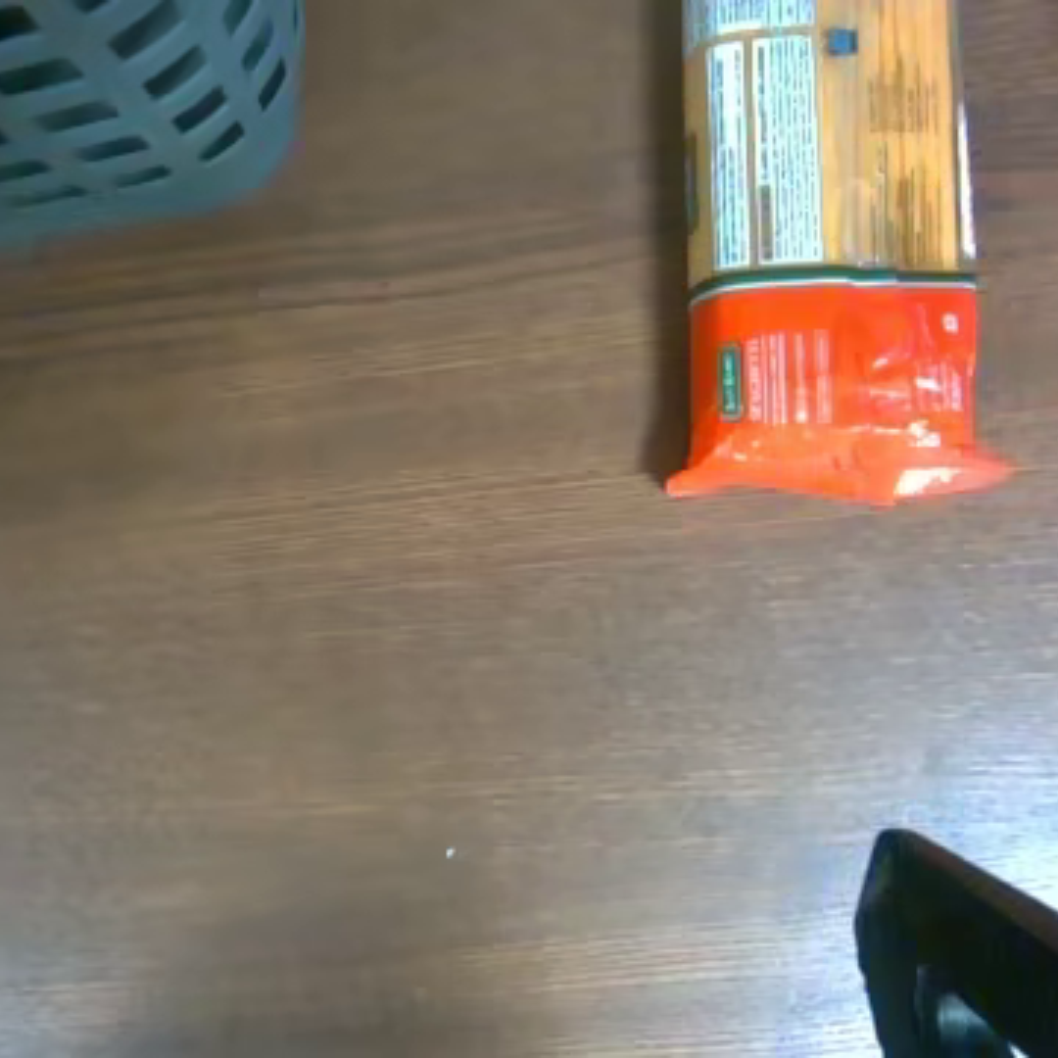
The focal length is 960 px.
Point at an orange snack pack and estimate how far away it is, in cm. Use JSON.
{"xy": [827, 121], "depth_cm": 29.8}
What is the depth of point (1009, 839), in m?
0.30
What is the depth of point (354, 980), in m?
0.33
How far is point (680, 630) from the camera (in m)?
0.32
